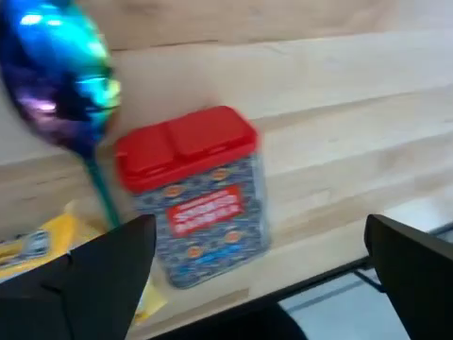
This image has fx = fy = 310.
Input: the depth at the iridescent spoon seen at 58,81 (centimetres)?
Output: 12.4 cm
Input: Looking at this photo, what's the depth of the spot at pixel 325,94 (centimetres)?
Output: 19.5 cm
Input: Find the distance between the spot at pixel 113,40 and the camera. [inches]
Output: 5.4 in
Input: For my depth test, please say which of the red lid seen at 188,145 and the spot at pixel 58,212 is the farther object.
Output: the spot at pixel 58,212
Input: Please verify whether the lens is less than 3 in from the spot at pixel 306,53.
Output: no
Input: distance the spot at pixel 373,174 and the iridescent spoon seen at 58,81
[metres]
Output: 0.236 m
